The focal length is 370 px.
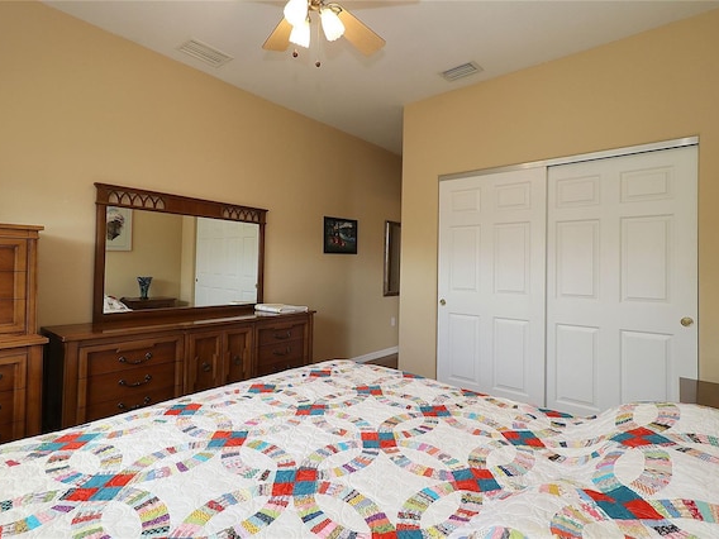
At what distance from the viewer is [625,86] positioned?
2537 mm

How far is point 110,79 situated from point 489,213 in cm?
302

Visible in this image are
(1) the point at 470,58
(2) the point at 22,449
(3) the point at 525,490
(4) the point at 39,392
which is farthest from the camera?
(1) the point at 470,58

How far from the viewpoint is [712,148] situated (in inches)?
88.0

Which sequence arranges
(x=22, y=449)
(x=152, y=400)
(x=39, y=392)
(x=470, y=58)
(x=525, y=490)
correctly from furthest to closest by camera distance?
1. (x=470, y=58)
2. (x=152, y=400)
3. (x=39, y=392)
4. (x=22, y=449)
5. (x=525, y=490)

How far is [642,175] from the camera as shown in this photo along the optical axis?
2.48m

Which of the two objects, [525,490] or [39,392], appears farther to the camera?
[39,392]

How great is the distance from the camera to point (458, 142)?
3333 millimetres

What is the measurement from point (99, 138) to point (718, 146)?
13.1 feet

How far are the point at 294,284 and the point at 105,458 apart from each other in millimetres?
2895

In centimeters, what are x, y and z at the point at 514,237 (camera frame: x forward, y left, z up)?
(302, -127, 26)

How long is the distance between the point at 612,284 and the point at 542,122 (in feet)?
4.40

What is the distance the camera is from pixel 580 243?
8.95 ft

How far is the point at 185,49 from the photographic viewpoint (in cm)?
280

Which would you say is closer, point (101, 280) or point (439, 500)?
point (439, 500)

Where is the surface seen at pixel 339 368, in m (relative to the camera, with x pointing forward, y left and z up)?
(2.02, 0.11, -0.54)

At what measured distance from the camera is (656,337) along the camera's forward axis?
2423 mm

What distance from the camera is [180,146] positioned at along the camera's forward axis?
3.01 metres

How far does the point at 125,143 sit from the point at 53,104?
431 mm

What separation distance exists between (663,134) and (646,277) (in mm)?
940

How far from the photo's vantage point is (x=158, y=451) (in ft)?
3.60

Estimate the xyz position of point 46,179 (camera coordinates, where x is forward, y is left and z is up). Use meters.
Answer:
(2.37, 1.96, 0.57)

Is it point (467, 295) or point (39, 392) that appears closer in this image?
point (39, 392)
